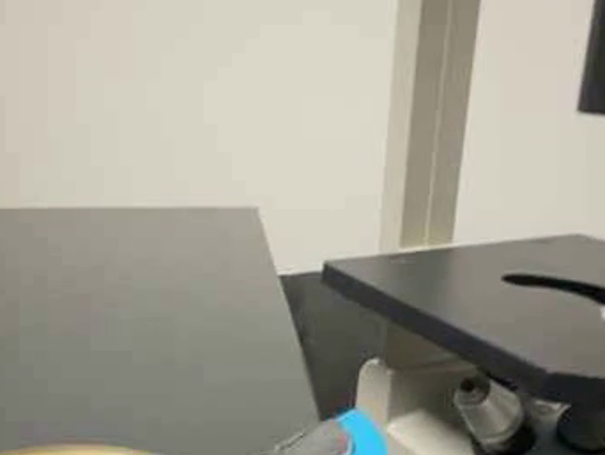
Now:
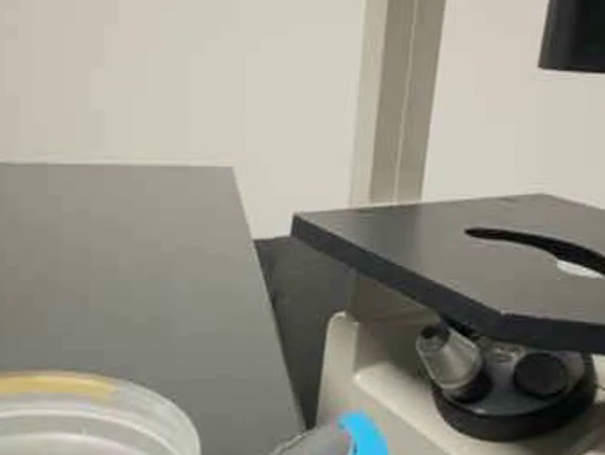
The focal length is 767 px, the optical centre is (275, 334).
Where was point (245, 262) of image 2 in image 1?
[274, 311]
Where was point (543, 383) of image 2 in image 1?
[589, 436]
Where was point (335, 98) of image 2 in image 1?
[358, 134]
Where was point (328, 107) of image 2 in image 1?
[351, 142]
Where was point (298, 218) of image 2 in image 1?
[328, 267]
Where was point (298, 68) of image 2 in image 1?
[321, 105]
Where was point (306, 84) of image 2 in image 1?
[330, 120]
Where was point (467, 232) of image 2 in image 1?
[505, 279]
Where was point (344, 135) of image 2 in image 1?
[367, 170]
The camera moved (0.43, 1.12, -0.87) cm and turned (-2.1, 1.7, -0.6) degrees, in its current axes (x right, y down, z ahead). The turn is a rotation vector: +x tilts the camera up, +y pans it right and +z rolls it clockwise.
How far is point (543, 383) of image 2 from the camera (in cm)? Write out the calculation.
Match in image 1: (589, 436)
Lens distortion: small
With the camera's turn undone = (589, 436) rotated by (2.1, -1.7, 0.6) degrees = (561, 410)
Disparity in y = 410 - 383 = 27 px
Pixels from centre = 410 - 334 = 76 px
Depth = (focal length * move down - pixels from centre * move ahead) / disparity = (767 * 1.12 - 76 * (-0.87)) / 27 = (859.04 - (-66.12)) / 27 = 925.16 / 27 = 34.3 cm
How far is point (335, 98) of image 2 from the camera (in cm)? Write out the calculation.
Match in image 1: (358, 134)
Lens distortion: small
With the camera's turn undone = (358, 134) rotated by (2.1, -1.7, 0.6) degrees = (338, 105)
Disparity in y = 105 - 98 = 7 px, too small to triangulate
Estimated depth ~ 103.1 cm
